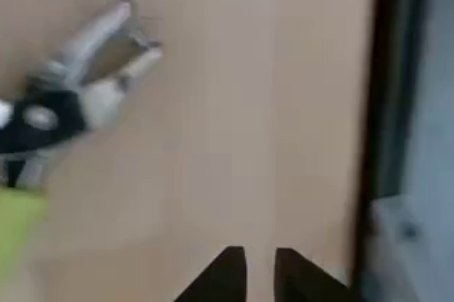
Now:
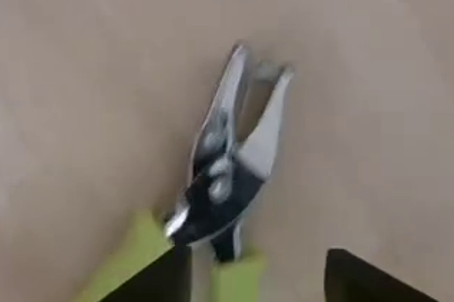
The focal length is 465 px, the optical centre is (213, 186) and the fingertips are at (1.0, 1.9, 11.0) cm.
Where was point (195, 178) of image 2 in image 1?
[24, 95]
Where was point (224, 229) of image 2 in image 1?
[22, 155]
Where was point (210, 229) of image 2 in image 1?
[10, 149]
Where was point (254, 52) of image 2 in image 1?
[136, 15]
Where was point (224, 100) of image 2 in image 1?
[86, 40]
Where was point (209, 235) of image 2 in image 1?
[6, 154]
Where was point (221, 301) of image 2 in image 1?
out of view
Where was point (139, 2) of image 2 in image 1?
out of view
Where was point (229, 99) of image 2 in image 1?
[92, 42]
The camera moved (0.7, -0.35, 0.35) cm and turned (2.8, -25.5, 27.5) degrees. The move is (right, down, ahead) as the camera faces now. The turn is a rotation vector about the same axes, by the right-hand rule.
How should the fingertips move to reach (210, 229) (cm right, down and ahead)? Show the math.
In image 1: (10, 149)
Lens distortion: small
Corrected for the turn = (10, 149) rotated by (-2.8, 25.5, -27.5) degrees = (232, 216)
Parallax in x = 232 − 210 = 22 px
Pixels from centre = 232 − 213 = 19 px
Depth = (focal length × move right − pixels from centre × move ahead) / parallax = (465 × 0.7 − 19 × 0.35) / 22 = (325.5 − 6.65) / 22 = 318.85 / 22 = 14.5 cm
Right of the camera = (x − centre x) × depth / focal length = (210 − 213) × 14.5 / 465 = -0.1 cm
Down from the camera = (y − centre y) × depth / focal length = (229 − 186) × 14.5 / 465 = 1.3 cm
From the fingertips = (right, down, depth) − fingertips = (-0.1, 1.3, 14.5) − (1.0, 1.9, 11.0) = (-1.1, -0.6, 3.5) cm
Would the fingertips close on that exact spot? no
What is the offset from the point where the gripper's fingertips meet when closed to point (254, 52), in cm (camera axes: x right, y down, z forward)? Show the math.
In image 1: (136, 15)
Lens distortion: small
Corrected for the turn = (136, 15) rotated by (-2.8, 25.5, -27.5) degrees = (274, 46)
Parallax in x = 274 − 254 = 20 px
Pixels from centre = 274 − 213 = 61 px
Depth = (focal length × move right − pixels from centre × move ahead) / parallax = (465 × 0.7 − 61 × 0.35) / 20 = (325.5 − 21.35) / 20 = 304.15 / 20 = 15.2 cm
Right of the camera = (x − centre x) × depth / focal length = (254 − 213) × 15.2 / 465 = 1.3 cm
Down from the camera = (y − centre y) × depth / focal length = (52 − 186) × 15.2 / 465 = -4.4 cm
From the fingertips = (right, down, depth) − fingertips = (1.3, -4.4, 15.2) − (1.0, 1.9, 11.0) = (0.3, -6.3, 4.2) cm
Would the fingertips close on that exact spot? no
